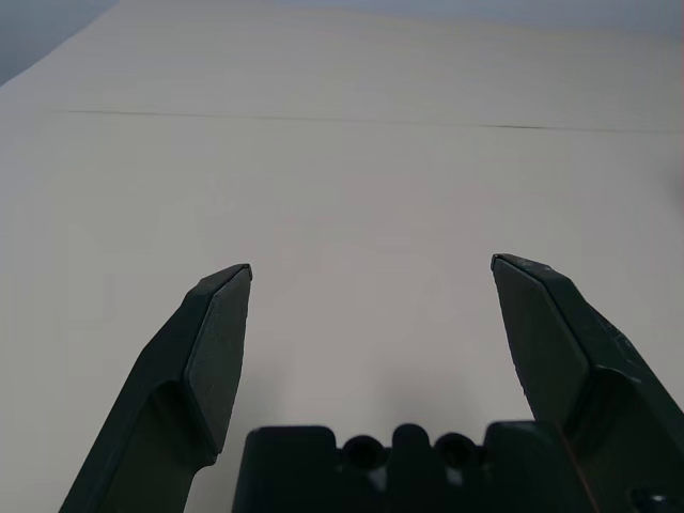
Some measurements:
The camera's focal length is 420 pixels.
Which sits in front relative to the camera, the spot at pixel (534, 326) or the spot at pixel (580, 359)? the spot at pixel (580, 359)
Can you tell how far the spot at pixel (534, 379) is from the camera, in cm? 9.7cm
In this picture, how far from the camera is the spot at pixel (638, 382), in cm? 7.1cm
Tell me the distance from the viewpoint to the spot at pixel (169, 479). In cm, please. 7.9cm
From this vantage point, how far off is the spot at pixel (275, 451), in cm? 6.6cm
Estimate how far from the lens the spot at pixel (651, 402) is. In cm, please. 6.8cm
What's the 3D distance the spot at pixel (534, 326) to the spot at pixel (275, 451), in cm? 6.5cm
